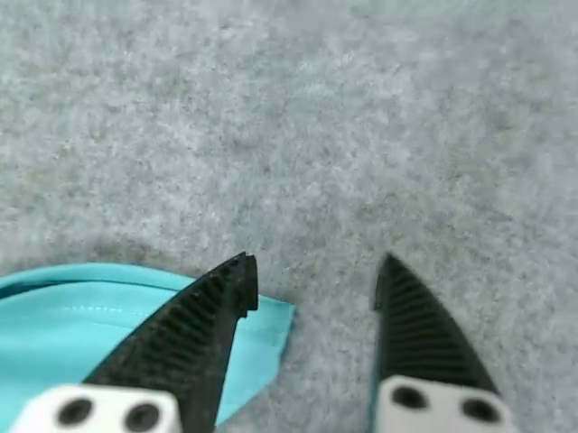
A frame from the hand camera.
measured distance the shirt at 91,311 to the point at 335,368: 9.0 cm
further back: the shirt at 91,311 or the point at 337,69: The point at 337,69
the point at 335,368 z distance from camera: 15.8 cm
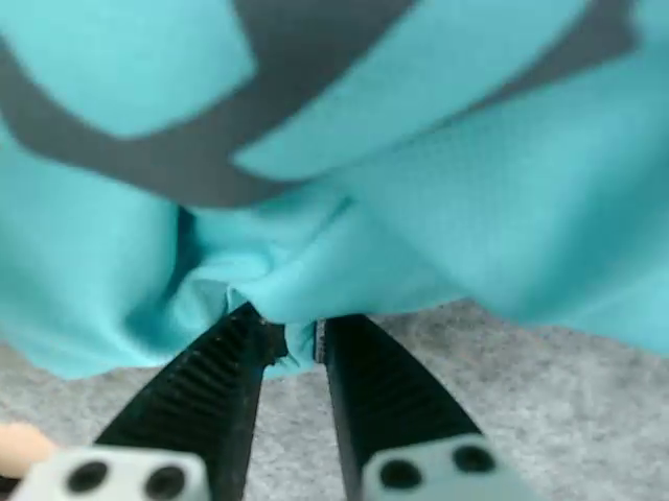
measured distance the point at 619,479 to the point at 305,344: 10.0 cm
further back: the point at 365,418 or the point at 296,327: The point at 296,327
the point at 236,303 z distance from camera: 12.5 cm
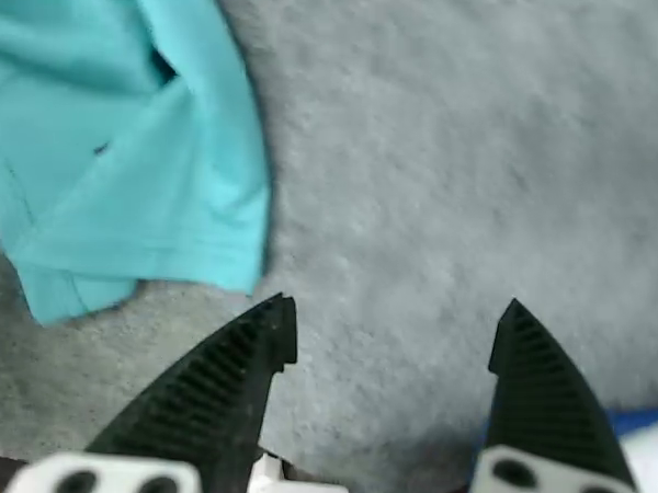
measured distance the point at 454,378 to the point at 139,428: 17.7 cm
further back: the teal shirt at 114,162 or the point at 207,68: The teal shirt at 114,162
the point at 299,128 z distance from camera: 19.5 cm
